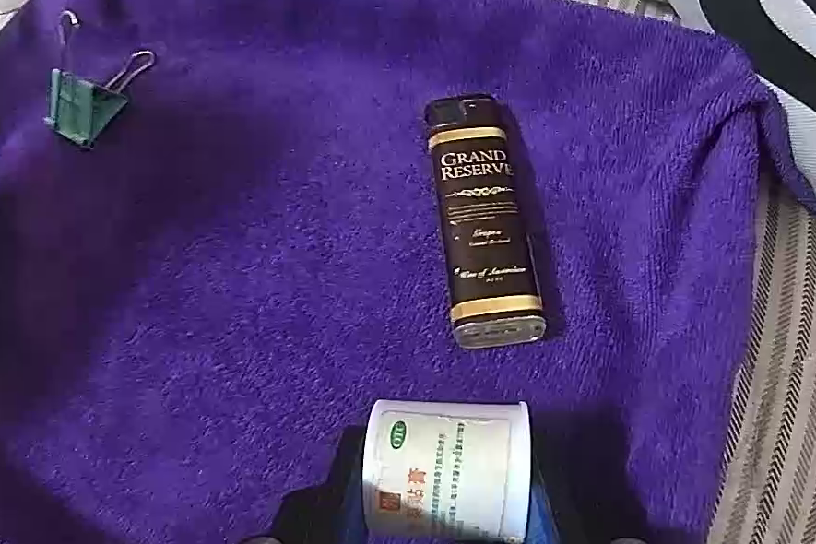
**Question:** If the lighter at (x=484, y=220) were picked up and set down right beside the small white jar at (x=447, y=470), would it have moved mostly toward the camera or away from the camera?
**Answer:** toward the camera

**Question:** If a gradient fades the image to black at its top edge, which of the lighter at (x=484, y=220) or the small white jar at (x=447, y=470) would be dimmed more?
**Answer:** the lighter

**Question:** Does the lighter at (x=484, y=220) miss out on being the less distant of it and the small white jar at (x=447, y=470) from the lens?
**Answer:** yes

